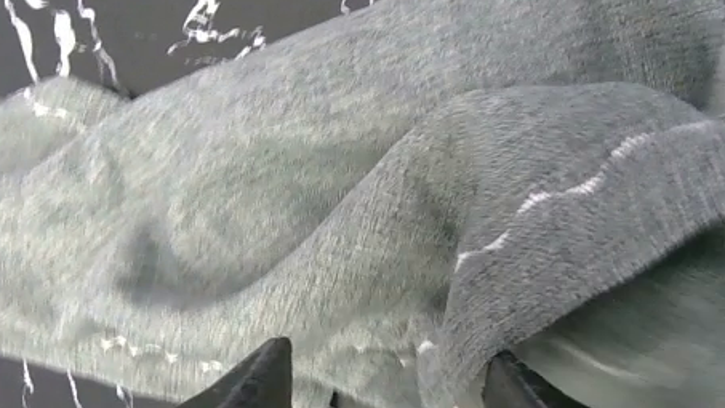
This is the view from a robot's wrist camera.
the lighter grey cloth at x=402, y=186 distance (gripper tips): 7 cm
